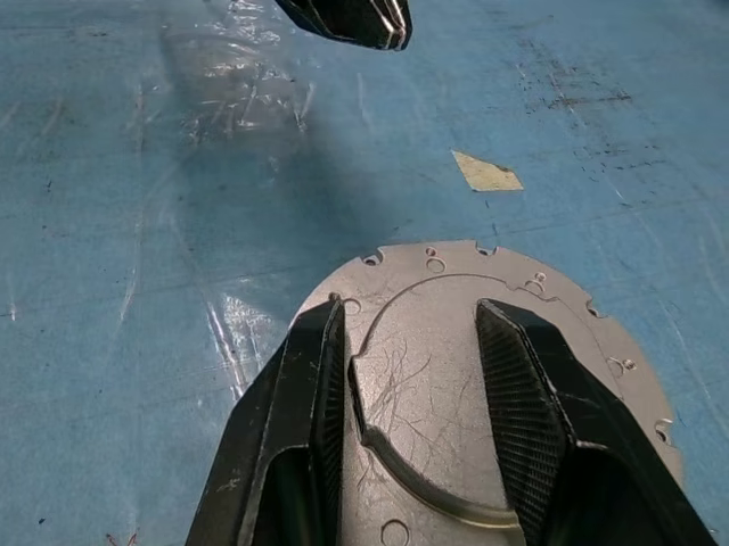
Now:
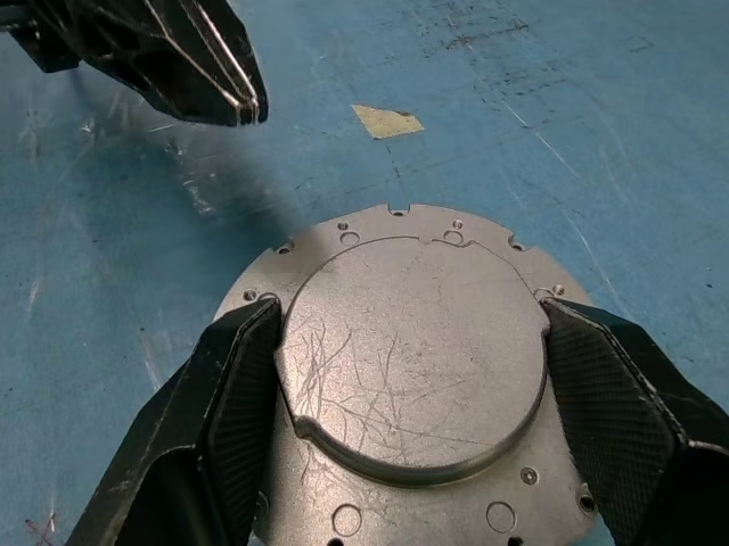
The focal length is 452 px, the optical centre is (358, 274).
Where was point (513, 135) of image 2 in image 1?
[611, 211]
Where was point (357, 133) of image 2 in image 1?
[455, 182]
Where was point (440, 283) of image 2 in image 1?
hidden
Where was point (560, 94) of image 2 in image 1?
[661, 176]
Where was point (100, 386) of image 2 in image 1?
[188, 404]
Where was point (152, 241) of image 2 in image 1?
[247, 260]
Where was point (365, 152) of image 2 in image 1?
[462, 203]
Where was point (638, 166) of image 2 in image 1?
out of view
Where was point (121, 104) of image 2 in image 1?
[226, 110]
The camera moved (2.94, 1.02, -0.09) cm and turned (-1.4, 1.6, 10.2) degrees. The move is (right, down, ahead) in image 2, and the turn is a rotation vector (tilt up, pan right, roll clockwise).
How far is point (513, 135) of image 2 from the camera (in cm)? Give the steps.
In image 1: (611, 211)
Lens distortion: small
Corrected for the turn = (611, 211) rotated by (1.4, -1.6, -10.2) degrees = (580, 158)
Shift in x = 580 - 513 = 67 px
Pixels from centre = 580 - 358 = 222 px
Depth = (focal length * move right - pixels from centre * move ahead) / shift = (452 * 2.94 - 222 * (-0.09)) / 67 = (1328.88 - (-19.98)) / 67 = 1348.86 / 67 = 20.1 cm
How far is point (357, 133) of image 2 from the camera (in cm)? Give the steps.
In image 1: (455, 182)
Lens distortion: small
Corrected for the turn = (455, 182) rotated by (1.4, -1.6, -10.2) degrees = (424, 156)
Shift in x = 424 - 357 = 67 px
Pixels from centre = 424 - 358 = 66 px
Depth = (focal length * move right - pixels from centre * move ahead) / shift = (452 * 2.94 - 66 * (-0.09)) / 67 = (1328.88 - (-5.94)) / 67 = 1334.82 / 67 = 19.9 cm
